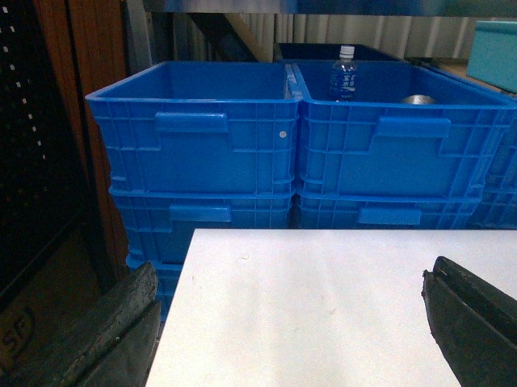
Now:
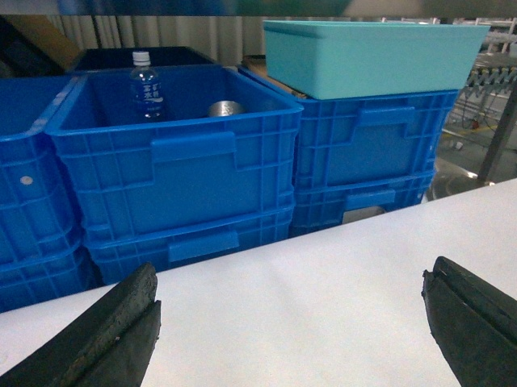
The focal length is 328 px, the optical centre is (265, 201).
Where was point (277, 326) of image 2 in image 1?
hidden
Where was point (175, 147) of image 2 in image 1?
[399, 125]
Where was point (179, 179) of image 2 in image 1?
[389, 154]
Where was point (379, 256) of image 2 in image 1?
out of view
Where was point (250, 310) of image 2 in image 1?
hidden
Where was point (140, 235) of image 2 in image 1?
[342, 195]
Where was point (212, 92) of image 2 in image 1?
[397, 86]
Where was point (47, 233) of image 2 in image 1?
[280, 177]
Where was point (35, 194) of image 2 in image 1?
[284, 146]
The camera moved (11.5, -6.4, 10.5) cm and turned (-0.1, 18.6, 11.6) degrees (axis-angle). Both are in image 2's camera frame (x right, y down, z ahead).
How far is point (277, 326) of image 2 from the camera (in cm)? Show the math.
Same point in image 1: hidden, so can't triangulate
Depth by eye ~ 38.8 cm
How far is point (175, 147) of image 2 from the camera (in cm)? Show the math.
Same point in image 1: (399, 125)
Lens distortion: small
Corrected for the turn = (399, 125) rotated by (0.1, -18.6, -11.6) degrees = (270, 116)
Disparity in x = 270 - 175 = 95 px
Pixels from centre = 270 - 265 = 5 px
Depth = (focal length * move right - pixels from centre * move ahead) / disparity = (328 * 11.5 - 5 * 10.5) / 95 = (3772 - 52.5) / 95 = 3719.5 / 95 = 39.2 cm
